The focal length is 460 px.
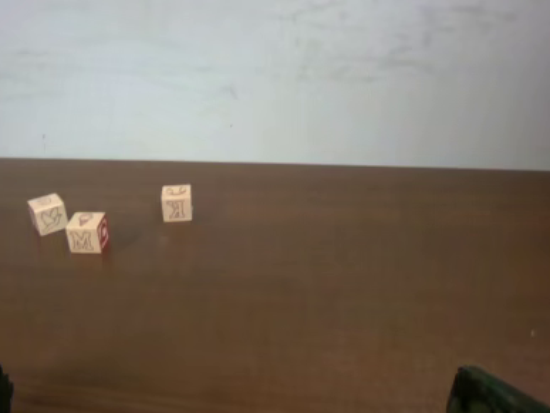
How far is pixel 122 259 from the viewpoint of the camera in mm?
421

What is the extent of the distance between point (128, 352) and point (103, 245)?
143mm

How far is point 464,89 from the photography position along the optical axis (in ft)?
1.905

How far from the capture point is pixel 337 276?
412mm

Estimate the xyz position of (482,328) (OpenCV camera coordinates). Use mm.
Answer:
(155, 92, 362)

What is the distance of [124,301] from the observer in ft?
1.212

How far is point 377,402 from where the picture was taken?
29.6 centimetres

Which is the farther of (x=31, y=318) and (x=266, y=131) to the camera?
(x=266, y=131)

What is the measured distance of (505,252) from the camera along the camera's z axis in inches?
17.94

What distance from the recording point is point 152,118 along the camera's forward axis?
0.605 meters

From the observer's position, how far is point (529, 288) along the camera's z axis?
408 mm

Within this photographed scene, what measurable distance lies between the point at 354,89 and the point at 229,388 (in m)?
0.406

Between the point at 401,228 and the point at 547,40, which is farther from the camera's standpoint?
the point at 547,40

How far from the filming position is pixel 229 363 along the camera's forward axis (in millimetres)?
317

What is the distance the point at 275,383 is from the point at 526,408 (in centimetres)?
24.7

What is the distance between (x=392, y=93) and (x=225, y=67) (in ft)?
0.682

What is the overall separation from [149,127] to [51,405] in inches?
16.02

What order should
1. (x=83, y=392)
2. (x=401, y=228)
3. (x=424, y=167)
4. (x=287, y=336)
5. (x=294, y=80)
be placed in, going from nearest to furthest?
(x=83, y=392), (x=287, y=336), (x=401, y=228), (x=294, y=80), (x=424, y=167)

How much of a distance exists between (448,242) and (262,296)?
20.1 centimetres

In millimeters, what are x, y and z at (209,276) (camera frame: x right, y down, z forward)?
(-58, 62, 404)

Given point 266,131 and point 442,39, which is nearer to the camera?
point 442,39

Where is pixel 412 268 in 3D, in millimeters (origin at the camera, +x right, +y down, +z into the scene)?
(122, 56, 428)

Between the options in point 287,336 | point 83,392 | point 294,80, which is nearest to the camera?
point 83,392
